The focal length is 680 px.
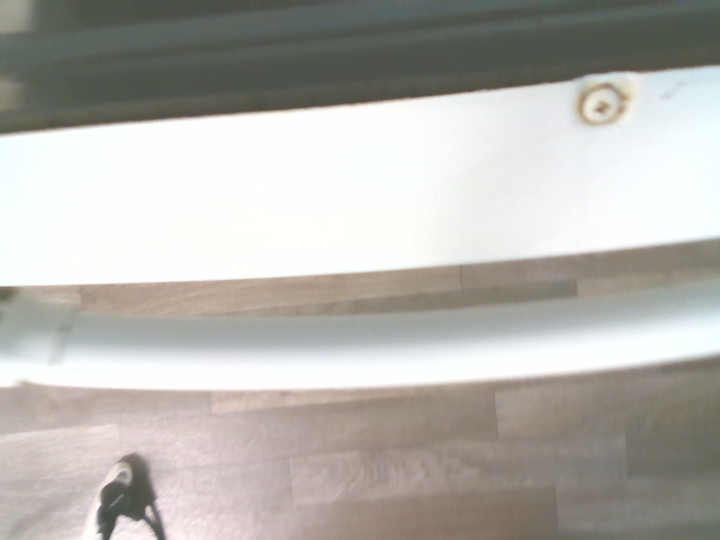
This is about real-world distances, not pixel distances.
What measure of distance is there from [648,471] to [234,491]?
55.0 centimetres

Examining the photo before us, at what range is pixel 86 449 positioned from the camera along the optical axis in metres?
0.920

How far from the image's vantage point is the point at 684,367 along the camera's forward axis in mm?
899

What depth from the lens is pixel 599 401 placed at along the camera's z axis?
903 mm

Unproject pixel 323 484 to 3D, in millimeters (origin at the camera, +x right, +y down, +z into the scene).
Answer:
(-51, 295, 916)

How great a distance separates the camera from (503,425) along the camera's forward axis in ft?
2.975

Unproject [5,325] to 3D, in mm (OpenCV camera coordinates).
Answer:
(-112, 19, 216)

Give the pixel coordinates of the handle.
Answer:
(339, 350)

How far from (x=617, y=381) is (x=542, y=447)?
130 millimetres

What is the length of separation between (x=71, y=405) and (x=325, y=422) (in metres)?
0.339

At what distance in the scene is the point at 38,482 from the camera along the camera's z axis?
925 millimetres

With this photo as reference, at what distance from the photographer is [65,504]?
927 millimetres

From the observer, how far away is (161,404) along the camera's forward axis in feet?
2.997

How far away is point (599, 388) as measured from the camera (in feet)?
2.959

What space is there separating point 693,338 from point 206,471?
0.801 m
